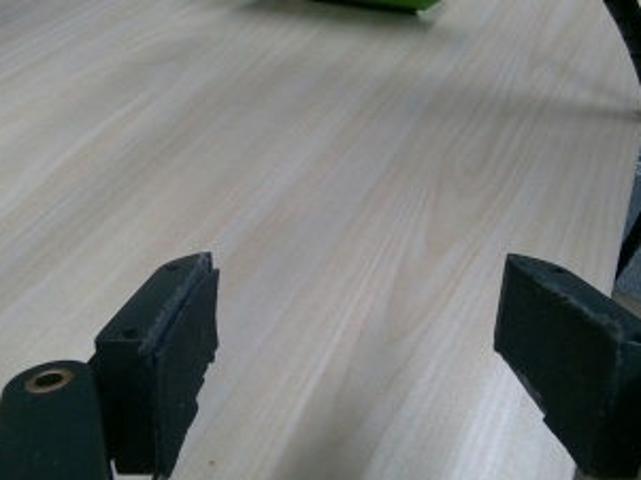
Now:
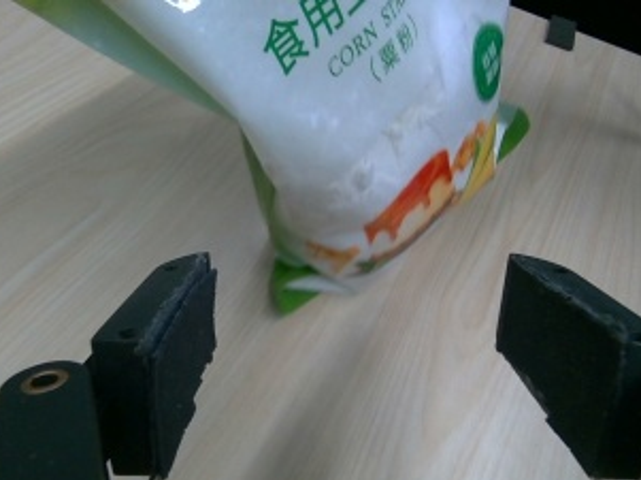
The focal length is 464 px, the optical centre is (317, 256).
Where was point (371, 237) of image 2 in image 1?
moved
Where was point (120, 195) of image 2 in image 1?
[167, 77]
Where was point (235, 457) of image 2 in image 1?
[271, 255]
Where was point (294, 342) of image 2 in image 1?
[318, 180]
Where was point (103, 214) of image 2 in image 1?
[154, 91]
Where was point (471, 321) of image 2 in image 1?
[472, 168]
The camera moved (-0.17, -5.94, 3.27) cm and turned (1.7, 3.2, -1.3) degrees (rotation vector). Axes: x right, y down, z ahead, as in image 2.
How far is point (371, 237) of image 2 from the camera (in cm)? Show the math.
Match in image 1: it moved, so can't triangulate
Estimated depth ≈ 15.4 cm
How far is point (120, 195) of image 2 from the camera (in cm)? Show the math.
Match in image 1: (167, 77)
Lens distortion: small
With the camera's turn undone = (167, 77) rotated by (-1.7, -3.2, 1.3) degrees = (144, 86)
Parallax in y = 86 - 195 = -109 px
Pixels from centre = 86 - 256 = -170 px
Depth = (focal length × move down - pixels from centre × move ahead) / parallax = (464 × (-5.94) - (-170) × 3.27) / (-109) = (-2756.16 - (-555.9)) / (-109) = -2200.26 / (-109) = 20.2 cm
